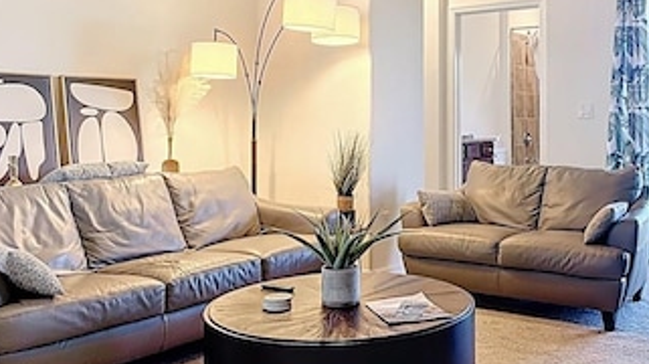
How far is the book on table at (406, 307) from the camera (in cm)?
271.1
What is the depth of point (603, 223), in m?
4.05
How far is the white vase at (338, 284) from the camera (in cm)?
280.1
